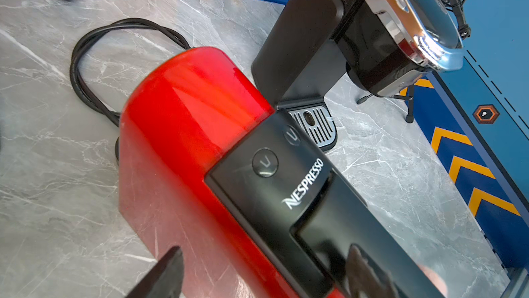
<question>gripper to the red coffee machine seen at (297, 251): go left or go right?</question>
<answer>Right.</answer>
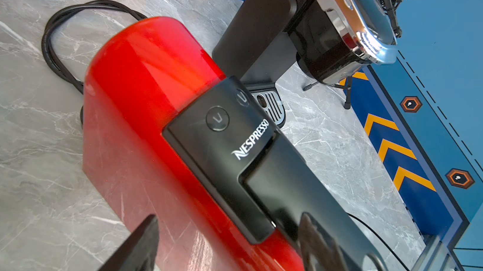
<question>gripper to the red coffee machine seen at (189, 157): go left or go right?</question>
<answer>Left.</answer>
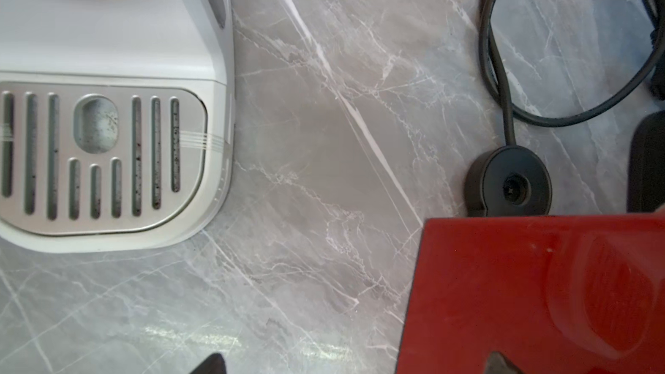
<question>gripper to the round black disc seen at (508, 187): go left or go right?</question>
<answer>Right.</answer>
